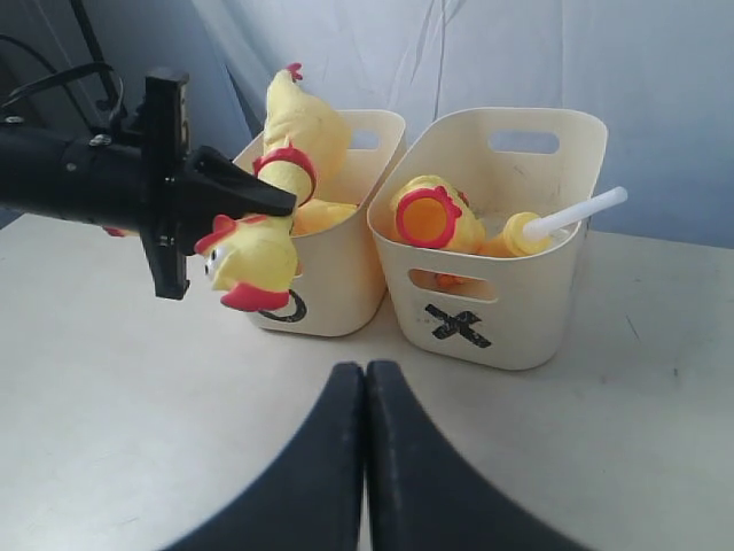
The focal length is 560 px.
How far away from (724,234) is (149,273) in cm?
72.8

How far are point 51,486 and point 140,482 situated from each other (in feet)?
0.29

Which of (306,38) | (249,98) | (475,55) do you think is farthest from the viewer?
(249,98)

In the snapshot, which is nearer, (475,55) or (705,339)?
(705,339)

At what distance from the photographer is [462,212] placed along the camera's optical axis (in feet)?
1.48

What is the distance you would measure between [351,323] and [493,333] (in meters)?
0.15

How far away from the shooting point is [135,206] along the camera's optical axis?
0.34 m

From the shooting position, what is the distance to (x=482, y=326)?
1.583 feet

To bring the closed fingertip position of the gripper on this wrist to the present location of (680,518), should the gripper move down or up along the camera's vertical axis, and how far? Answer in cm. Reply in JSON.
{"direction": "down", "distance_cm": 15.3}

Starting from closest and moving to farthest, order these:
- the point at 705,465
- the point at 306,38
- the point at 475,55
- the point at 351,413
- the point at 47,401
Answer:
the point at 351,413 < the point at 705,465 < the point at 47,401 < the point at 475,55 < the point at 306,38

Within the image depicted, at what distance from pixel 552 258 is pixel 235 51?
2.601ft

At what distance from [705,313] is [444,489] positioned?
0.55 m

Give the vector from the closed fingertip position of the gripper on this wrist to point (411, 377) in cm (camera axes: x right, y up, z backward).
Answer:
(4.5, -8.7, -41.3)

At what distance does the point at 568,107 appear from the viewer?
2.314ft

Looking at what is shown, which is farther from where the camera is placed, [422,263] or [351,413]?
[422,263]

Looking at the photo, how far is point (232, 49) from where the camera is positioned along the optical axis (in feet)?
3.36

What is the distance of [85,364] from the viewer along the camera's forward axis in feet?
2.07

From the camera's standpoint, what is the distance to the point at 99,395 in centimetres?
59.1

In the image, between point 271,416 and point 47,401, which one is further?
point 47,401

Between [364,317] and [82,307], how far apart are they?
381 millimetres

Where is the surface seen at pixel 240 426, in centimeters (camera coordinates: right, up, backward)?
(-11.4, -16.2, -52.4)

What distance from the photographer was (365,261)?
1.748ft

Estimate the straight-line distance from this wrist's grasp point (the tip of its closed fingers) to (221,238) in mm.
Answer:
235

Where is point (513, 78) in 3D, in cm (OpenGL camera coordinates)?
(18.9, 21.8, -71.9)

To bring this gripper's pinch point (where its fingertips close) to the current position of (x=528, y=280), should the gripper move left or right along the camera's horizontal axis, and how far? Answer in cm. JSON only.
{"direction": "right", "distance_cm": 12.6}

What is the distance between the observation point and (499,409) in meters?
0.49

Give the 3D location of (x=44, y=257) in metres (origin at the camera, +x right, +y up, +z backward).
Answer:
(-0.466, -0.010, -0.830)
